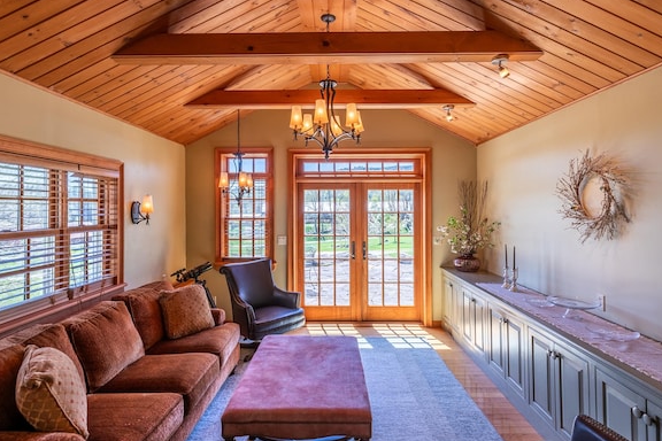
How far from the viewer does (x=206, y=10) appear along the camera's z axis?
2744 mm

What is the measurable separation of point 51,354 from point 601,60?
3706mm

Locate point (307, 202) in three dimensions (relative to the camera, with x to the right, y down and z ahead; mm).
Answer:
(-340, -255, 5363)

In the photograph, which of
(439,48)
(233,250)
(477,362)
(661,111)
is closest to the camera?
(661,111)

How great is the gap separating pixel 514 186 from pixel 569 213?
3.69 feet

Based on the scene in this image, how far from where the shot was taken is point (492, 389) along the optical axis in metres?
3.40

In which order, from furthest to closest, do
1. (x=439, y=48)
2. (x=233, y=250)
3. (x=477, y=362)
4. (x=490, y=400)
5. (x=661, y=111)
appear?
(x=233, y=250) → (x=477, y=362) → (x=490, y=400) → (x=439, y=48) → (x=661, y=111)

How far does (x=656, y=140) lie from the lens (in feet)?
7.44

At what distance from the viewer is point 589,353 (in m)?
2.16

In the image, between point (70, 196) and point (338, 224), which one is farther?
point (338, 224)

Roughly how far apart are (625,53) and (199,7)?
9.22ft

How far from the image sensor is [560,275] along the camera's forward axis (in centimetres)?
323

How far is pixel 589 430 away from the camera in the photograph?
5.67 feet

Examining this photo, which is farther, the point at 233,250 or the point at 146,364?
the point at 233,250

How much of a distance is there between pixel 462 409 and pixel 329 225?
9.67 feet

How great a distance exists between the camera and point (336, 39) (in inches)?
107

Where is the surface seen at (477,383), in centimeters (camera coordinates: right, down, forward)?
(137, 153, 353)

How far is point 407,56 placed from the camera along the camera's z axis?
271 centimetres

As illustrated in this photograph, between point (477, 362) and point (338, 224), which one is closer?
point (477, 362)

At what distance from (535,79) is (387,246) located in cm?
288

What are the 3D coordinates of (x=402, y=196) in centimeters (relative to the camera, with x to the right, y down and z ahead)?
(103, -34, 536)

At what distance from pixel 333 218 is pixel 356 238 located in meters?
0.43

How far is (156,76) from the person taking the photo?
3293mm
